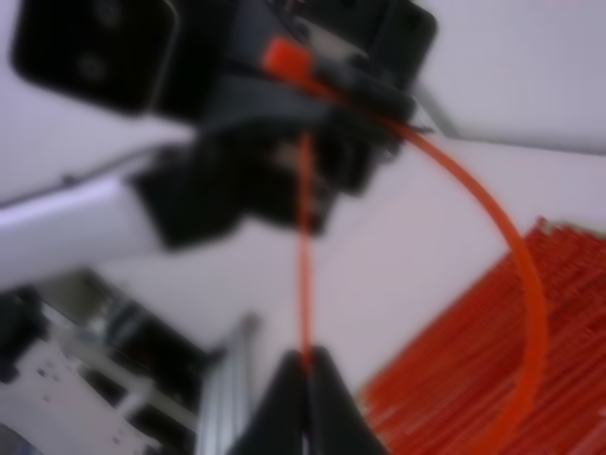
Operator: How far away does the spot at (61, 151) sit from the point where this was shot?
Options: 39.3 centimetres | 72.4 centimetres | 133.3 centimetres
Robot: 72.4 centimetres
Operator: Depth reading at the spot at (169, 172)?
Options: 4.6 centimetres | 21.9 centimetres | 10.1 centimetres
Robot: 21.9 centimetres
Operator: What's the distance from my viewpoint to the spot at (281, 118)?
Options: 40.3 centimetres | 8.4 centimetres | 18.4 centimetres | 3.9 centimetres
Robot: 8.4 centimetres
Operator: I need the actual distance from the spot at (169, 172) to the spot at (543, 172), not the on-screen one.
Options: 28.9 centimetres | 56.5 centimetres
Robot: 56.5 centimetres
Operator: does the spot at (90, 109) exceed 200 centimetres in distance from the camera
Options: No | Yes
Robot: No
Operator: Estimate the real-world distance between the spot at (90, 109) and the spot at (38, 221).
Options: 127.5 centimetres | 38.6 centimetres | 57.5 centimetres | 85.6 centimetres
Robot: 57.5 centimetres
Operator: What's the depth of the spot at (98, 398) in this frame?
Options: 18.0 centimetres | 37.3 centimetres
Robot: 37.3 centimetres
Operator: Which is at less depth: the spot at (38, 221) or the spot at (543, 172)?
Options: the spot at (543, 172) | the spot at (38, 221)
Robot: the spot at (38, 221)
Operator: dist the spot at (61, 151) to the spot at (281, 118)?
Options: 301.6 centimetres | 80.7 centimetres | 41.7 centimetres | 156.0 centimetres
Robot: 80.7 centimetres
